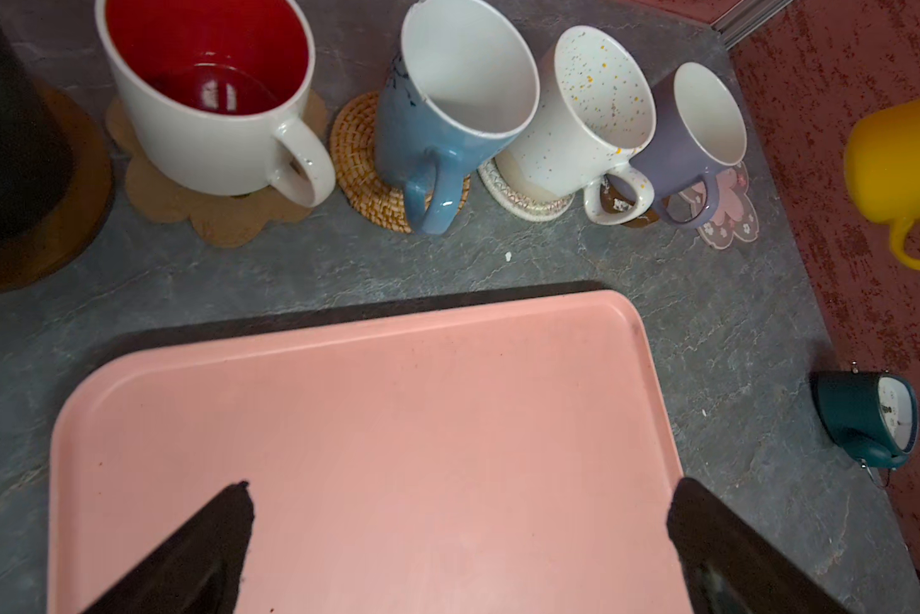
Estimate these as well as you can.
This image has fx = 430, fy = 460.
Should the arm shift up or down, in the image from its camera, to be aimed at the red-lined white mug located at 207,38?
up
does the gripper need to shift left to line up with the speckled white mug located at 551,166
Reply YES or NO.
NO
Is 0.44 metres more than the distance from the fingertips to the tray located at 450,450? Reply YES or NO.
YES
How should the jaws travel relative to themselves to get to the lavender mug located at 694,148?
right: 0.182 metres, up: 0.014 metres, forward: 0.263 metres
Need to align with the blue mug located at 421,153: what's my horizontal and vertical correction?
left: 0.019 metres, up: 0.033 metres
If we only count the gripper's forward direction, how far is the speckled white mug located at 551,166 from the fingertips?
roughly 0.232 metres
the depth at the blue mug located at 421,153?
roughly 0.233 metres
